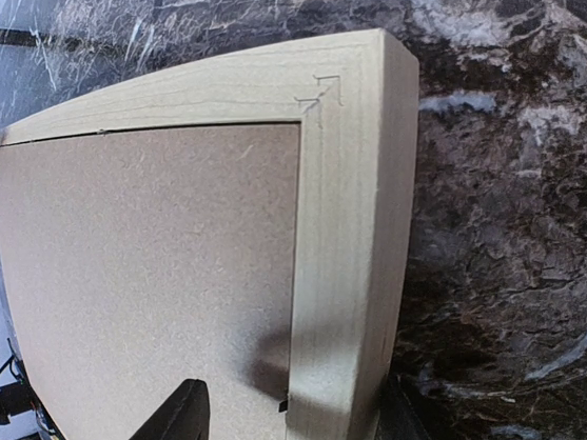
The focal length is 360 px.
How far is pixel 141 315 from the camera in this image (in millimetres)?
132

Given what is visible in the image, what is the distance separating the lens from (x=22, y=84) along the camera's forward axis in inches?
11.95

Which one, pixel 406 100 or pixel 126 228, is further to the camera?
pixel 126 228

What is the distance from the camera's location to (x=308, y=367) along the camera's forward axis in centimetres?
8.2

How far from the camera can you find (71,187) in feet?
0.526

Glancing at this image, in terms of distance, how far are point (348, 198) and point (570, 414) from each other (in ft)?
0.272

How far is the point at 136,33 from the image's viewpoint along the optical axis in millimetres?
152

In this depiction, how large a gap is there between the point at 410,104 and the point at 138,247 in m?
0.104

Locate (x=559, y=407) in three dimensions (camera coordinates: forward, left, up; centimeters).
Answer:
(6.8, -6.9, -4.9)

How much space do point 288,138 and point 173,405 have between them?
7.0cm

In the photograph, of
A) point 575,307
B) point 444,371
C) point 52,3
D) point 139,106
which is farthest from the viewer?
point 52,3

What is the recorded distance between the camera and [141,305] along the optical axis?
13.1cm

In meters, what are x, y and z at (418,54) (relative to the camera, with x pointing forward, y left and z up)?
(0.080, -0.032, 0.042)

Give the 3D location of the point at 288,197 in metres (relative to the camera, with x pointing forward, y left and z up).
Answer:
(0.083, 0.001, 0.005)

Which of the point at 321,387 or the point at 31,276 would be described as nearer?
the point at 321,387

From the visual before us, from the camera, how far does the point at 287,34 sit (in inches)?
4.02

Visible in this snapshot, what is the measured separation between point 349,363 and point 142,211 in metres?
0.087

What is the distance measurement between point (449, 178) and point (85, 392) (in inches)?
10.05

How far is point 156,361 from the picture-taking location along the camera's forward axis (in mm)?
131

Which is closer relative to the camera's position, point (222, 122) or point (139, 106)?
point (222, 122)

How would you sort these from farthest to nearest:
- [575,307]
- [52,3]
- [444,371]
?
1. [52,3]
2. [444,371]
3. [575,307]

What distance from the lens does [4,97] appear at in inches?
14.98
